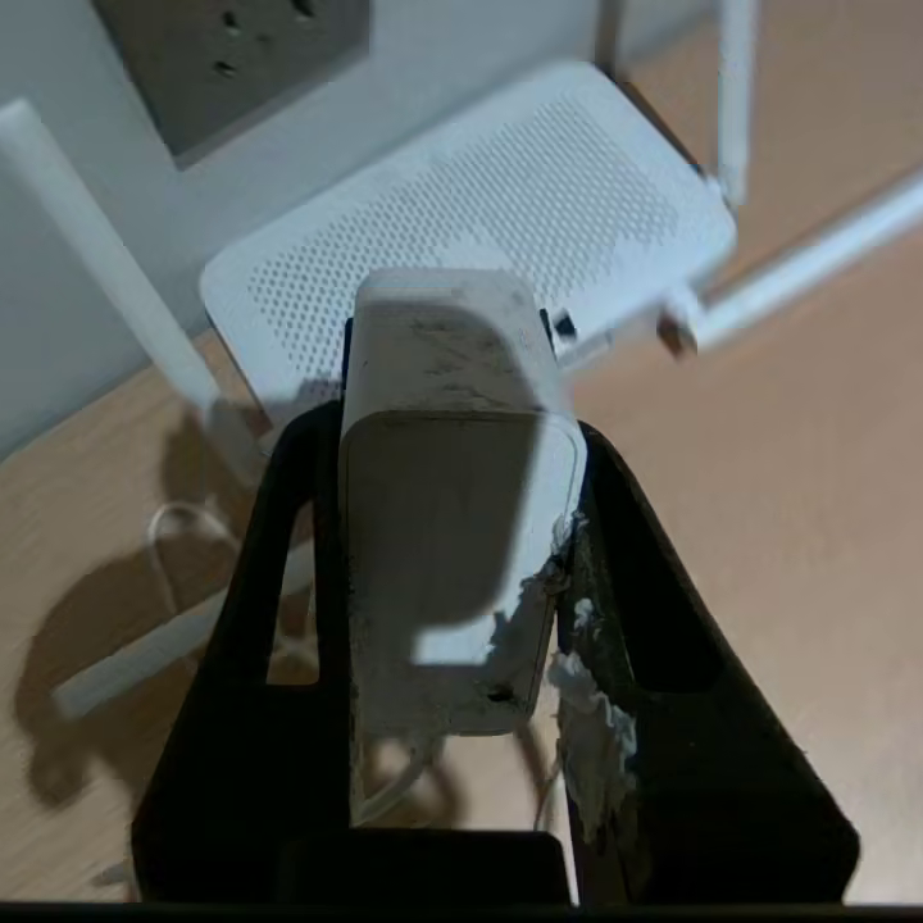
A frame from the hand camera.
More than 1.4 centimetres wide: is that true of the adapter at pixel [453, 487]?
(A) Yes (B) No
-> (A) Yes
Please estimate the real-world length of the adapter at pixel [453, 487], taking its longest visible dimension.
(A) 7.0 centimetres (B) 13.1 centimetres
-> (A) 7.0 centimetres
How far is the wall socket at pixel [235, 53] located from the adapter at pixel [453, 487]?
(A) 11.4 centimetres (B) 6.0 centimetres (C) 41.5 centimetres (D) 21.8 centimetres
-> (D) 21.8 centimetres
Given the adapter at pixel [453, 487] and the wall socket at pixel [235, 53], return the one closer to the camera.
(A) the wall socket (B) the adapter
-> (B) the adapter
